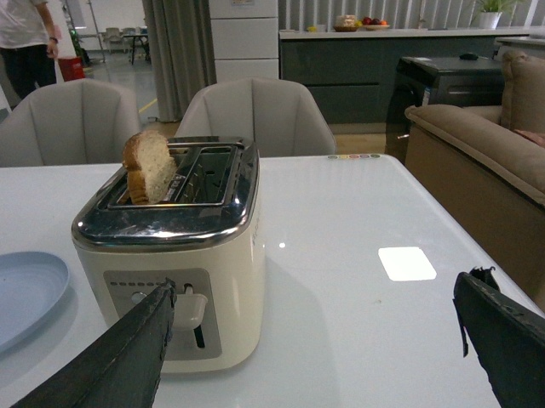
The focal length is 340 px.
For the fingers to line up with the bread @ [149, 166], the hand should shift 0.14 m to the left.
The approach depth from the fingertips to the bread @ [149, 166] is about 0.24 m.
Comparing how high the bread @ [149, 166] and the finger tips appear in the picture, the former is higher.
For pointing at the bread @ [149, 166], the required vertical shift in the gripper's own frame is down.
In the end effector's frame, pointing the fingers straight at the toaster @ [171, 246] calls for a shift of 0.08 m to the left and 0.08 m down.
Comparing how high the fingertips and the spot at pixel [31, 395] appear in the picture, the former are higher.
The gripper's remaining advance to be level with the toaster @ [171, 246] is 0.13 m.
